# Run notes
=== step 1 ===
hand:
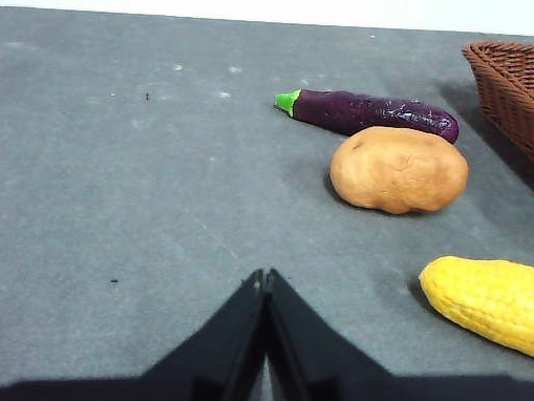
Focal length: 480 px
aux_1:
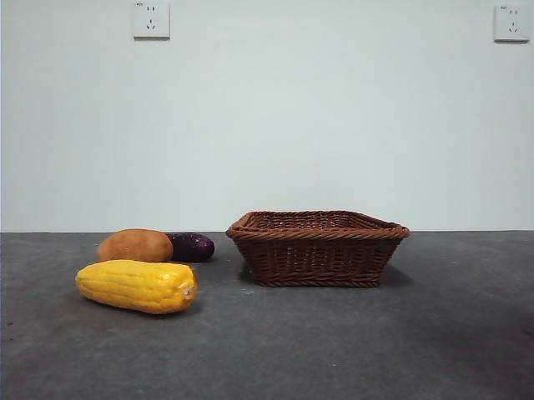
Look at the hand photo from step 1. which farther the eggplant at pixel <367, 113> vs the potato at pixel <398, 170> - The eggplant.
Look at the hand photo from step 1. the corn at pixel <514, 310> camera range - 23.9 cm.
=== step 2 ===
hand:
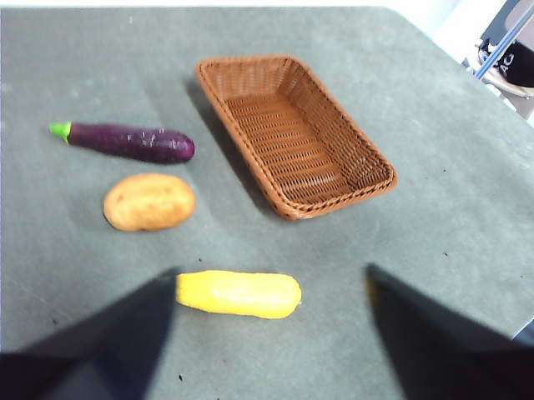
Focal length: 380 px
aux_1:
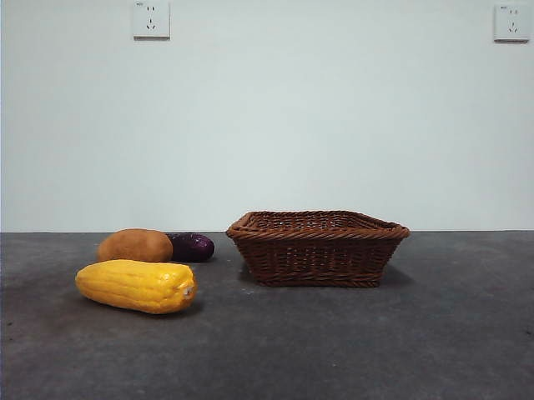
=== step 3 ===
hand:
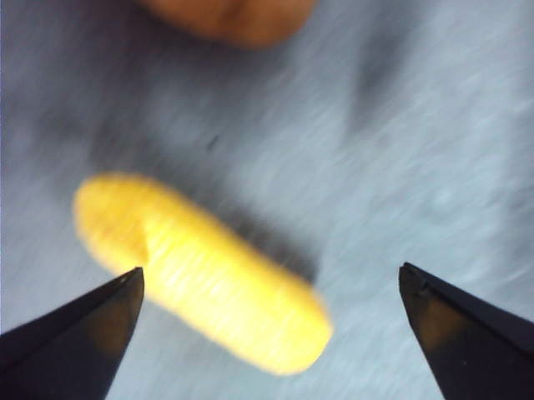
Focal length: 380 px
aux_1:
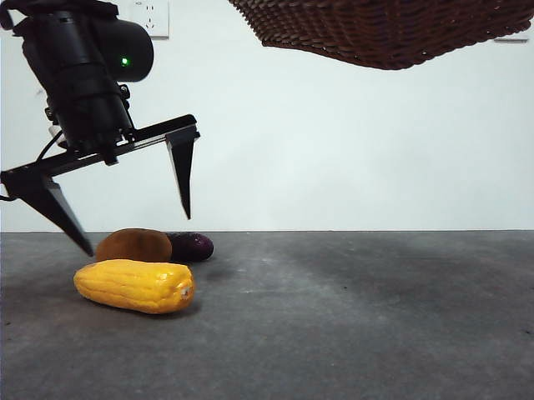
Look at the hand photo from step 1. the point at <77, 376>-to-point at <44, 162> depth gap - 13.5 cm.
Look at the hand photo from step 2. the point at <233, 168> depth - 52.6 cm.
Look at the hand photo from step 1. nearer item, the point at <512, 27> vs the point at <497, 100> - The point at <497, 100>.
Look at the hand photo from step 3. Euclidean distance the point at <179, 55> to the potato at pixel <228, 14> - 4.3 cm.
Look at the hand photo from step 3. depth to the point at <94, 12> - 14.5 cm.
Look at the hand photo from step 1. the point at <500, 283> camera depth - 24.5 cm.
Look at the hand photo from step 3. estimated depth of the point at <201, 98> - 16.9 cm.
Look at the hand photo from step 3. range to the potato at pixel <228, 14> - 12.6 cm.
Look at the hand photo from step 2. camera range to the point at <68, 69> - 54.8 cm.
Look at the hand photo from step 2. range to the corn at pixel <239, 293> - 36.7 cm.
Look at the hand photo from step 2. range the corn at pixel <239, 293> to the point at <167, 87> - 37.1 cm.
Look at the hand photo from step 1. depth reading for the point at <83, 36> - 58.8 cm.
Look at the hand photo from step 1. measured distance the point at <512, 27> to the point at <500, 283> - 69.1 cm.
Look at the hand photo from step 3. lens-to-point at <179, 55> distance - 16.0 cm.
